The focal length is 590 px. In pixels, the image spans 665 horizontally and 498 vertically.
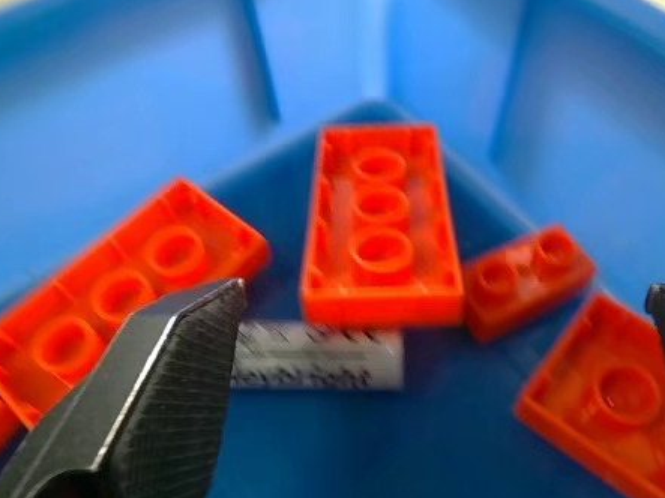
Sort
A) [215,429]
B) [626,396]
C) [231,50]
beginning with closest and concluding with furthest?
[215,429] → [626,396] → [231,50]

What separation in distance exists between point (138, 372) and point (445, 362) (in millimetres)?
75

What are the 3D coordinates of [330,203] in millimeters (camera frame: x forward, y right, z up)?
(137, 0, 11)

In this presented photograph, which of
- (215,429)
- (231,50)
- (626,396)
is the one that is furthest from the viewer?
(231,50)

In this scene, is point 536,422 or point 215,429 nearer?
point 215,429

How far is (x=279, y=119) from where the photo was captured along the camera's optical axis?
0.549ft

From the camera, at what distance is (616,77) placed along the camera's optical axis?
0.10 meters

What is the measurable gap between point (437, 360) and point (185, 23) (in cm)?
9.5

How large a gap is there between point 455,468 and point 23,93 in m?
0.12

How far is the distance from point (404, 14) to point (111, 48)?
0.07 meters

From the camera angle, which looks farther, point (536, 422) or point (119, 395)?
point (536, 422)

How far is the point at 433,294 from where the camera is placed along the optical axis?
11.7cm

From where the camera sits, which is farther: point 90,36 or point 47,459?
point 90,36

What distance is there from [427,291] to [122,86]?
0.08 meters

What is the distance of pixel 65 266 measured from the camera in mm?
130

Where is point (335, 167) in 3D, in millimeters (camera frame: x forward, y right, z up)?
(145, 1, 20)

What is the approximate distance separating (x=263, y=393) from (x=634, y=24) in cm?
9.7

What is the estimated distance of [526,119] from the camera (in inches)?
5.07

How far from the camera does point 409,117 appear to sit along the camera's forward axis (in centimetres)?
16.7

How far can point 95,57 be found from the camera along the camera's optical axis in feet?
0.42

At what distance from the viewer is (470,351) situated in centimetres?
12.6

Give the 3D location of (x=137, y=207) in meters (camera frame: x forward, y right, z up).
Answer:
(0.150, -0.049, 0.010)

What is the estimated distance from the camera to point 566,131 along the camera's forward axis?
0.396 feet
